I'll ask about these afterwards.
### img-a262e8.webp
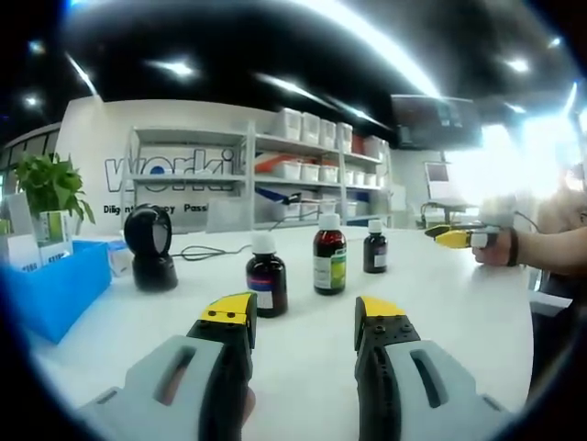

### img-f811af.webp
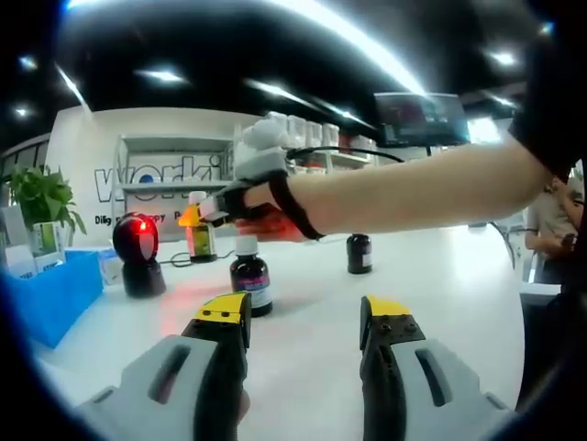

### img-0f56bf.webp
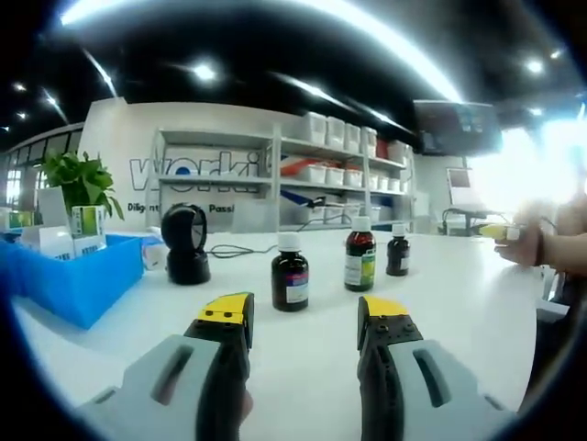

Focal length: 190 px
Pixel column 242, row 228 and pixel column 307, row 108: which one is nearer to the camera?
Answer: I'd say pixel column 242, row 228.
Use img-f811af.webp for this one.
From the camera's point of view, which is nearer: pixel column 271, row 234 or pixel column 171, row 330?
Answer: That would be pixel column 171, row 330.
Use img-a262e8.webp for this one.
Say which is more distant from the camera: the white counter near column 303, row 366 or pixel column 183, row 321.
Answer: Farther: pixel column 183, row 321
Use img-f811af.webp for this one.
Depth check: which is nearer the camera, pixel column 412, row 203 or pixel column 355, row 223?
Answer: Pixel column 412, row 203 is nearer.
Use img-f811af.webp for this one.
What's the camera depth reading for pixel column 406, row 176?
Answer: 0.16 meters, roughly.
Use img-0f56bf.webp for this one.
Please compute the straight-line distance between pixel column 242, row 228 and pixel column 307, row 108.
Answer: I get 2.33 meters.
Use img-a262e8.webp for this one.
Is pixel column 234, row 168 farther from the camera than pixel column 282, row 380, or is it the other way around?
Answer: My answer is pixel column 234, row 168.
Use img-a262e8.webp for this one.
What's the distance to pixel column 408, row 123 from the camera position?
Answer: The depth is 0.94 meters.
